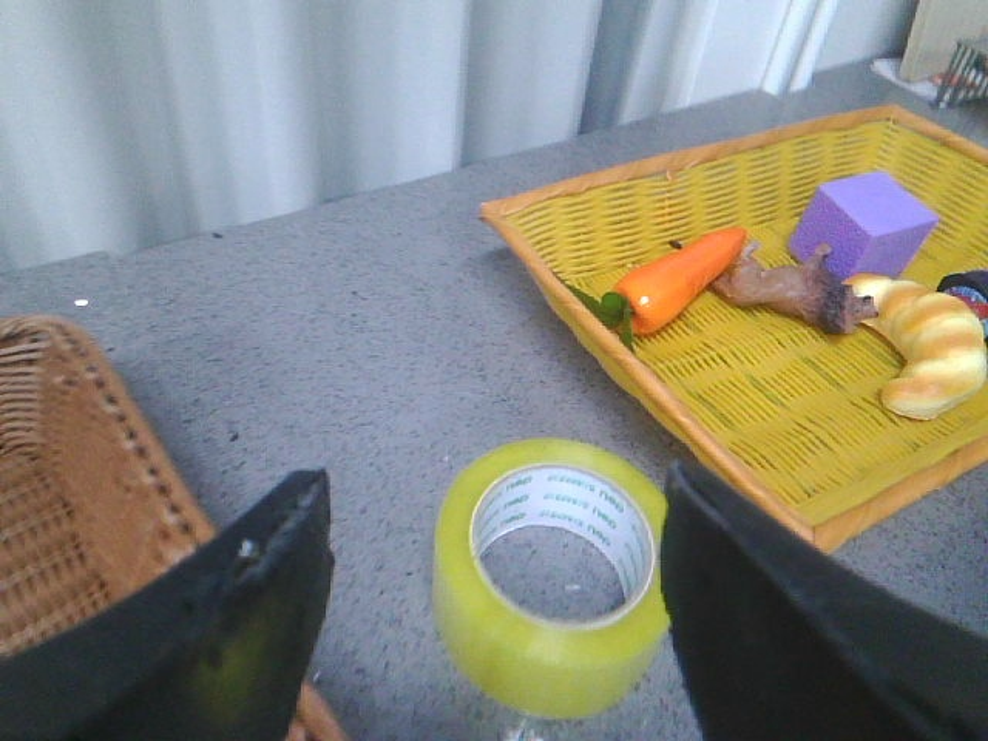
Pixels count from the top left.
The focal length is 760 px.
What move in the gripper's own frame would carry the fingertips to the tape seen at (547, 667)? No need to be exact. Say it as you would aloud.
Answer: One inch to the right, six inches down, five inches forward.
